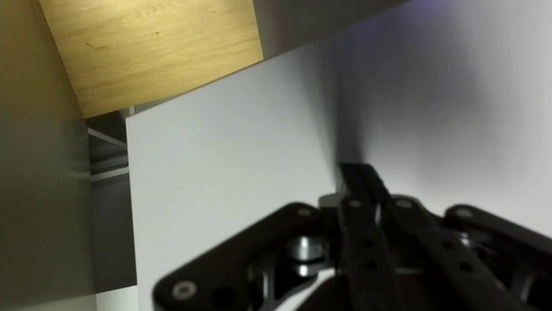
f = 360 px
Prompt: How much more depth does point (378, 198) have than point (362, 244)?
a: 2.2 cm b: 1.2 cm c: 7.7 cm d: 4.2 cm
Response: d

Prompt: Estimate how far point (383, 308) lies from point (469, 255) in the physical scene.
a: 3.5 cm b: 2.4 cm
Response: a

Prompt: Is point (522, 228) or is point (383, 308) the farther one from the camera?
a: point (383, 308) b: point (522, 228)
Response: b

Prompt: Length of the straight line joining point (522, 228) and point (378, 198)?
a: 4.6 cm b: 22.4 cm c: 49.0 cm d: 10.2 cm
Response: a

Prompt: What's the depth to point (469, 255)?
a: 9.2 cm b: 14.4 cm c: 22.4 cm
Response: a

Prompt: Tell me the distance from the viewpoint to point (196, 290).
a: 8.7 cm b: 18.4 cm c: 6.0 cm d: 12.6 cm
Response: a

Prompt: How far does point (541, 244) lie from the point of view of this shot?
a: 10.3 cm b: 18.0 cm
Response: a

